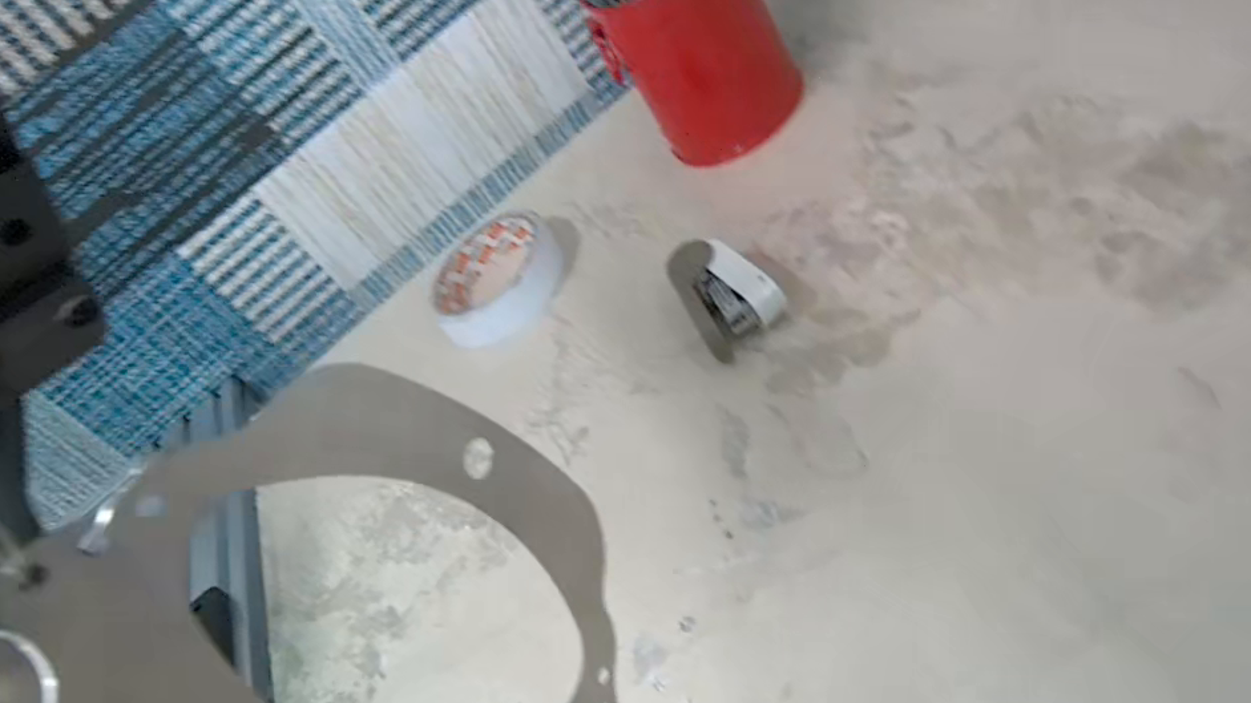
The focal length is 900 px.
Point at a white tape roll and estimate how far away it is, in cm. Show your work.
Location: (495, 285)
Endpoints: (435, 311), (560, 249)
Apparent size = √((560 - 435)² + (311 - 249)²) = 140 px
Physical size ≈ 8.7 cm
Distance = focal length · physical size / apparent size = 900 · 8.7 / 140 = 55.9 cm
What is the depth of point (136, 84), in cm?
61.8
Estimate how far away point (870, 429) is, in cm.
37.1
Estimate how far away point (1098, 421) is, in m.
0.32
